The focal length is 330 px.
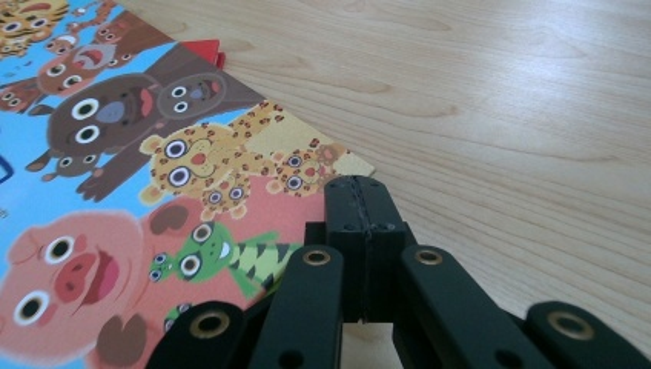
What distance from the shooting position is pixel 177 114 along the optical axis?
140mm

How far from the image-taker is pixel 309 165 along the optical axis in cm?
10.6

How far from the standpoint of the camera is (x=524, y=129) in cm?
14.7

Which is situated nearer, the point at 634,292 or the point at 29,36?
the point at 634,292

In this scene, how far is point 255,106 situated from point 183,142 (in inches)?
1.27

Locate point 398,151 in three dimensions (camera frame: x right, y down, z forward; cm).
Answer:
(3.2, -1.4, 14.6)

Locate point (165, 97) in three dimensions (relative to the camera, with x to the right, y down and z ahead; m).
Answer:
(-0.070, -0.038, 0.146)

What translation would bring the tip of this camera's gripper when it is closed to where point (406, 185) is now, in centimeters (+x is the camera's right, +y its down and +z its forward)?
(2.5, -0.6, 2.5)

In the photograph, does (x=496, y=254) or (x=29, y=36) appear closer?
(x=496, y=254)

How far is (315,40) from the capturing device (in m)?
0.190

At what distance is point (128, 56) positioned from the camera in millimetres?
164

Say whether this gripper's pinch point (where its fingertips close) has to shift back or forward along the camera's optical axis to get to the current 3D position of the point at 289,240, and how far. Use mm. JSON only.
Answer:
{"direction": "back", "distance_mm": 23}

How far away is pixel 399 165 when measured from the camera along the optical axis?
0.143 m

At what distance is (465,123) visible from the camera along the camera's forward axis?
151mm

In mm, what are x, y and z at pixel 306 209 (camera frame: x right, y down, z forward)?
(-5, 7, 94)

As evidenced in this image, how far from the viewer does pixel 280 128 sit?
4.69 inches

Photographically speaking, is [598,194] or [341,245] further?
[598,194]

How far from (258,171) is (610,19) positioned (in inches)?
8.11

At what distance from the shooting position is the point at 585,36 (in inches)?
6.89

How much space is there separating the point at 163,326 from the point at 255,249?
0.033 metres

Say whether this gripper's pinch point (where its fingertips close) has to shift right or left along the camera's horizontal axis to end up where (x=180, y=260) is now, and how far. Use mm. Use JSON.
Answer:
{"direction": "left", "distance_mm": 55}

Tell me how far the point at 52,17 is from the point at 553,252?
27.4 cm

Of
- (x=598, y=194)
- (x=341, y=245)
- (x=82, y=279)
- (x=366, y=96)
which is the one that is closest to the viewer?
(x=341, y=245)

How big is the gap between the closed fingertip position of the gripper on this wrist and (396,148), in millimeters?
47

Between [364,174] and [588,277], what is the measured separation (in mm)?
86

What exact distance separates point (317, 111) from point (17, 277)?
0.421 ft

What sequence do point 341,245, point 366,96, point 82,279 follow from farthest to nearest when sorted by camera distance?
point 366,96
point 82,279
point 341,245
